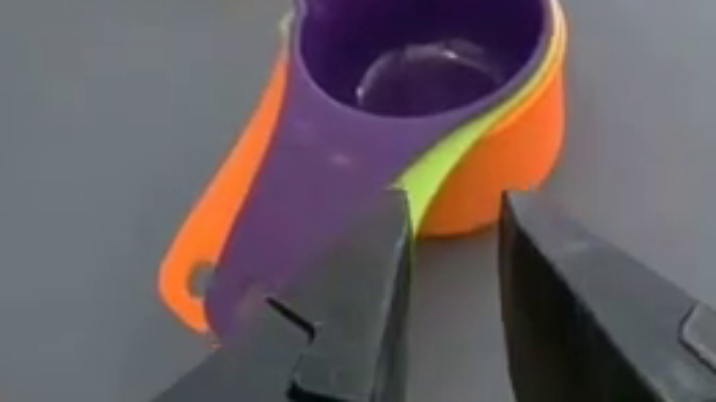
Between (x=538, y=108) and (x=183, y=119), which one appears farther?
(x=183, y=119)

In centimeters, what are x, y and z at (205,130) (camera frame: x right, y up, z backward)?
(-6.1, 2.9, -36.3)

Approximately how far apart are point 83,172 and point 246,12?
10.1 cm

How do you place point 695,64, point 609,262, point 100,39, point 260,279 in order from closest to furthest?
point 609,262, point 260,279, point 695,64, point 100,39

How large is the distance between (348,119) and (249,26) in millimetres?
161

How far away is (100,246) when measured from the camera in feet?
1.110

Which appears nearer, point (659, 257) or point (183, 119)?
point (659, 257)

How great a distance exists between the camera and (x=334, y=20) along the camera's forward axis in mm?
287

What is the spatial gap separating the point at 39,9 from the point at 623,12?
28.2 centimetres

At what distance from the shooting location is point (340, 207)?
0.244 metres

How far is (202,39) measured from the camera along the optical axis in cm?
39.9

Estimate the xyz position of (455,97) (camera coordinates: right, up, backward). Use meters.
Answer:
(0.032, 0.034, -0.293)

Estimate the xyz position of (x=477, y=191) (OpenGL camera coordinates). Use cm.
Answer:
(3.6, 0.3, -27.3)

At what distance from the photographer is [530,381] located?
0.306 ft

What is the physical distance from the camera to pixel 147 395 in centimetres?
29.4

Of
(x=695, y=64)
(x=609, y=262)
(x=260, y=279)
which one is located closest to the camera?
(x=609, y=262)

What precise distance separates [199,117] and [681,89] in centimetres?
18.8

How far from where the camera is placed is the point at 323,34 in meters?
0.283

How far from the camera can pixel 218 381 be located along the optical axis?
6.5cm

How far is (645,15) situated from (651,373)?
0.300m

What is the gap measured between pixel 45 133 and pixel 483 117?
0.220m

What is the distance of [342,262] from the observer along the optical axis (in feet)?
0.279

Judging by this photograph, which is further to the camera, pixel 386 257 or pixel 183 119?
pixel 183 119
